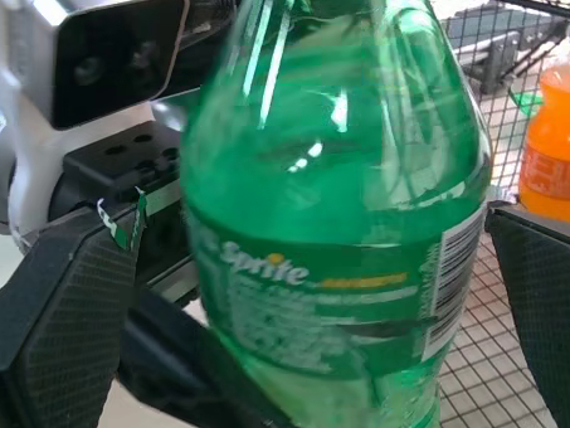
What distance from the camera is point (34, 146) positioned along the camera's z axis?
14.3cm

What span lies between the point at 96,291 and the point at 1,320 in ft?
0.05

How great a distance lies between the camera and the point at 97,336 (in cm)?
7.7

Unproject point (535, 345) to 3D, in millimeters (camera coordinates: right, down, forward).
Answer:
(42, 22, 85)

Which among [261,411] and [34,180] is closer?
[261,411]

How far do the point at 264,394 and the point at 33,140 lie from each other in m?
0.10

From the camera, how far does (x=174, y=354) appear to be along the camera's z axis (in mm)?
111

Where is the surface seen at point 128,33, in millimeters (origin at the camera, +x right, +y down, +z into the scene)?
(-40, -46, 123)

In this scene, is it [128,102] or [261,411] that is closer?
[261,411]

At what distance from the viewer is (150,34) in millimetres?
129

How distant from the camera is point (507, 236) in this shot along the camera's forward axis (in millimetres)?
92

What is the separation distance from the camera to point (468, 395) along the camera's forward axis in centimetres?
27.9

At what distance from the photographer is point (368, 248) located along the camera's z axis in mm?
88

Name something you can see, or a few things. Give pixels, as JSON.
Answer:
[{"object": "bottle", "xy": [336, 225]}]

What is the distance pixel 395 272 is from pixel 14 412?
0.207 ft

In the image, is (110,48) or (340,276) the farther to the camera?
(110,48)

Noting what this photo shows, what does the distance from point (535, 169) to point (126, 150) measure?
0.31m

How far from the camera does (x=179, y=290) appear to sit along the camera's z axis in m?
0.16
